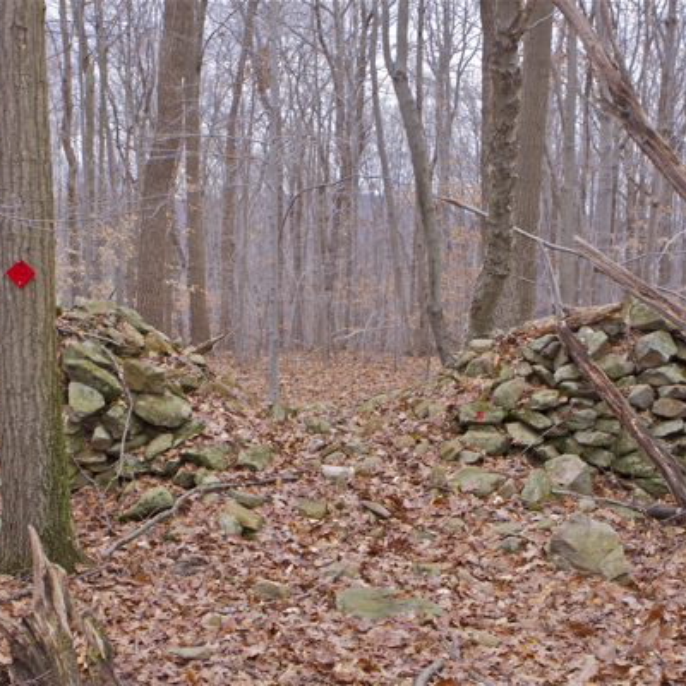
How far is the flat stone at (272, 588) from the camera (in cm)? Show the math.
Endpoints: (251, 588), (289, 592)
True span ~ 24.6 cm
Span in the image = sqrt((289 - 251)**2 + (592 - 588)**2) = 38 px
Focal length ~ 680 px
Distance = focal length * true span / span in the image = 680 * 24.6 / 38 = 440.2 cm
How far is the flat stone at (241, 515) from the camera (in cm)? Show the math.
Endpoints: (225, 502), (261, 528)
True span ~ 35.8 cm
Span in the image = sqrt((261 - 225)**2 + (528 - 502)**2) = 44 px
Distance = focal length * true span / span in the image = 680 * 35.8 / 44 = 553.3 cm
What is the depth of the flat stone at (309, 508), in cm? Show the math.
Endpoints: (294, 507), (327, 509)
True span ~ 27.8 cm
Span in the image = sqrt((327 - 294)**2 + (509 - 507)**2) = 33 px
Distance = focal length * true span / span in the image = 680 * 27.8 / 33 = 572.8 cm
